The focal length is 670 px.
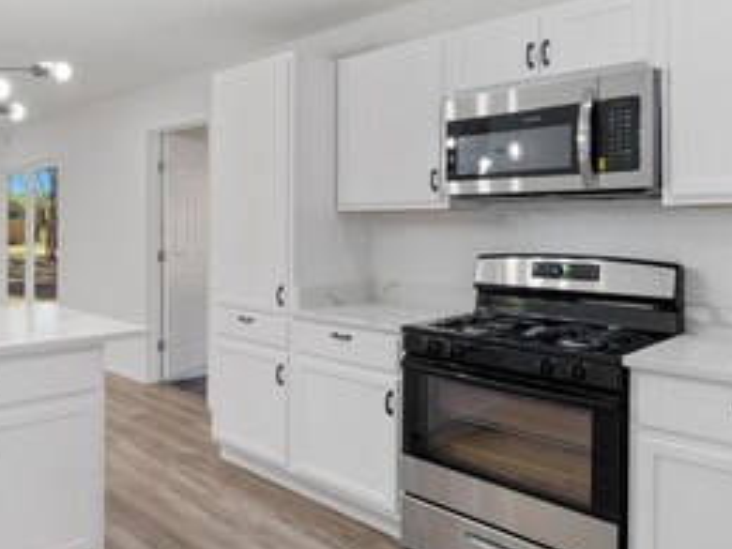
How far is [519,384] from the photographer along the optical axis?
2493 millimetres

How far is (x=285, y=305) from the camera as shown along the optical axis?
330cm

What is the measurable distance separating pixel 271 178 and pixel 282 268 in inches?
18.2

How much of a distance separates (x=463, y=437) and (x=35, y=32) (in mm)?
3188

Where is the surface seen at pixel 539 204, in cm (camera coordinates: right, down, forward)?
(69, -32, 314)

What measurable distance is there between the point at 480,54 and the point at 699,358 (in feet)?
4.70

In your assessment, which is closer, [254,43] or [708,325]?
[708,325]

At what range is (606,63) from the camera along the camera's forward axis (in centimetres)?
271

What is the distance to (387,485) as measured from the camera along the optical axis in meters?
2.94

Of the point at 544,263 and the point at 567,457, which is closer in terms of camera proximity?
the point at 567,457

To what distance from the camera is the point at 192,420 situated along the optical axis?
4403 millimetres

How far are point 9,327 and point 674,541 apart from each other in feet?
7.29

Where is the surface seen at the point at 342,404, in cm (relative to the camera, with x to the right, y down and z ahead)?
(-15, 57, 308)

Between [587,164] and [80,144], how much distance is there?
15.6 ft

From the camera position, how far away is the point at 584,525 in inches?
94.7

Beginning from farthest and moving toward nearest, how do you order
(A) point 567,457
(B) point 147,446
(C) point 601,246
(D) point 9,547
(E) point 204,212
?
(E) point 204,212 → (B) point 147,446 → (C) point 601,246 → (A) point 567,457 → (D) point 9,547

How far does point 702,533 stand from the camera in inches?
88.5

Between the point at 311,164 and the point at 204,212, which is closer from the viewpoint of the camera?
the point at 311,164

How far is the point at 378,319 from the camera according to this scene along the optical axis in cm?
305

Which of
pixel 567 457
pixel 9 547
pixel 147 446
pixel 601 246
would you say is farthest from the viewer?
pixel 147 446

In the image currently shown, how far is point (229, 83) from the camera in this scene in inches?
139

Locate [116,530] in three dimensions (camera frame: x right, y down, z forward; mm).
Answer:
(-1090, 1106, 2769)

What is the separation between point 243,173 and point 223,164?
17 cm
